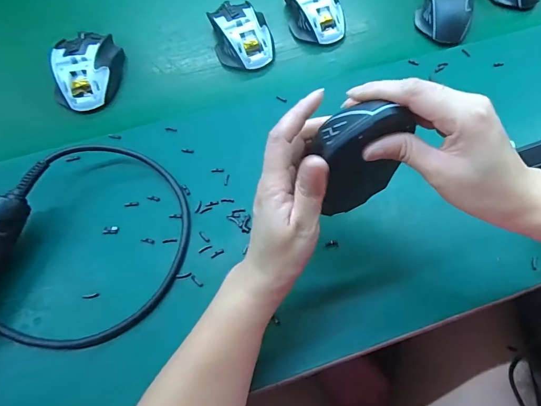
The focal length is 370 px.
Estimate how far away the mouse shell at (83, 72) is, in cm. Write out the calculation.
Opposite edges: (87, 32), (87, 113)
Actual size ≈ 10.0 cm
Apparent size = 113 − 32 = 81 px
Depth = focal length × actual size ÷ apparent size = 370 × 10.0 ÷ 81 = 45.7 cm
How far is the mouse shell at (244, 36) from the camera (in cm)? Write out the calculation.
Opposite edges: (245, 1), (245, 71)
Actual size ≈ 9.0 cm
Apparent size = 71 − 1 = 70 px
Depth = focal length × actual size ÷ apparent size = 370 × 9.0 ÷ 70 = 47.6 cm
